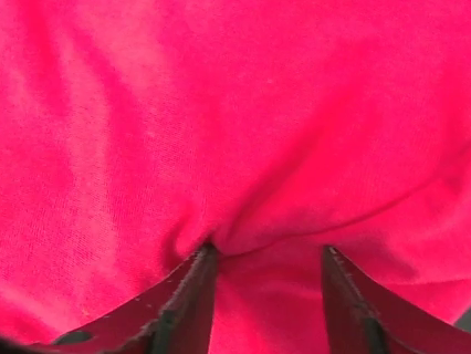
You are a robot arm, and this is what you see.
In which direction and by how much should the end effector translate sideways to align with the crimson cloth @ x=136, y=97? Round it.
left by 0.04 m
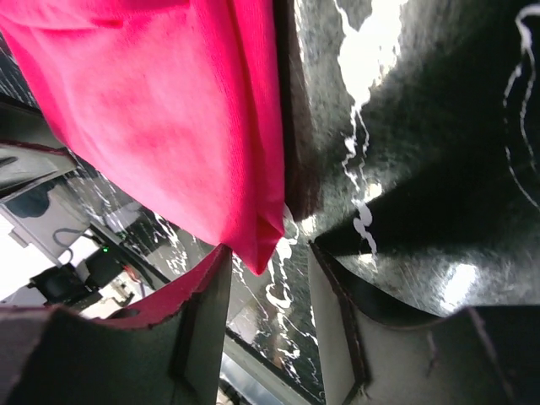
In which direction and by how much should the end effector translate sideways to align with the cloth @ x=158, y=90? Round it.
left by 0.04 m
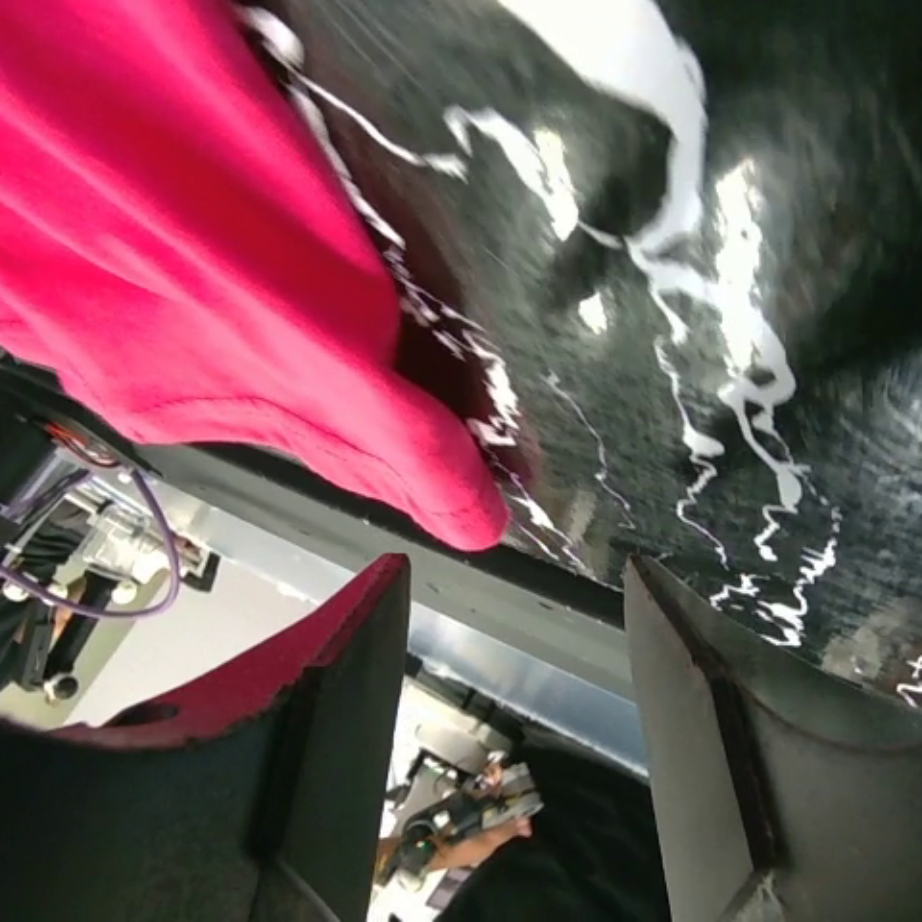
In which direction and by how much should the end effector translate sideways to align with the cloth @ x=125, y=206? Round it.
left by 0.05 m
